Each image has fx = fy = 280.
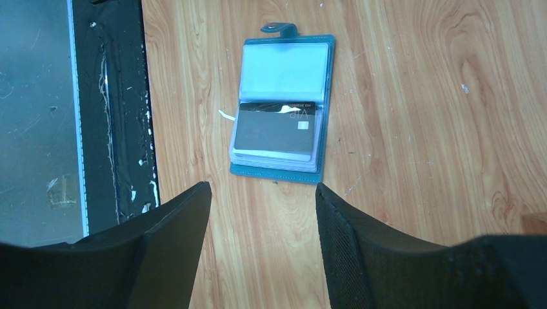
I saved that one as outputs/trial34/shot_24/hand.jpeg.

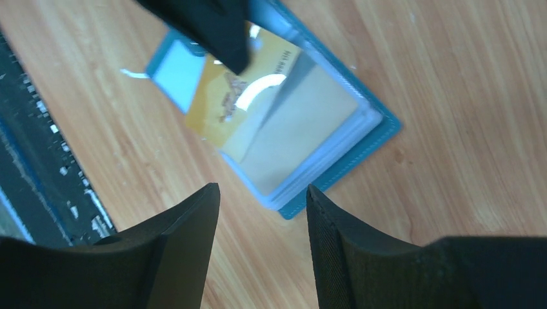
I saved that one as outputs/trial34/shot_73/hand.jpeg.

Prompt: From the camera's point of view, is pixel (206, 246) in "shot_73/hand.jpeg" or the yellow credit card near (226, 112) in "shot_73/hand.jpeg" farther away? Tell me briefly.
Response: The more distant is the yellow credit card near (226, 112) in "shot_73/hand.jpeg".

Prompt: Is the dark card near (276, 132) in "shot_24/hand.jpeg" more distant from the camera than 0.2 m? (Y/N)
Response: Y.

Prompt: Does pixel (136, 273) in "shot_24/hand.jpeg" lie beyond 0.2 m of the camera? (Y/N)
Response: N.

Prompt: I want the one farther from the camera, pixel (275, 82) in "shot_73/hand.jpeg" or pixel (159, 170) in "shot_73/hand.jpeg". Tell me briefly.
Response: The more distant is pixel (159, 170) in "shot_73/hand.jpeg".

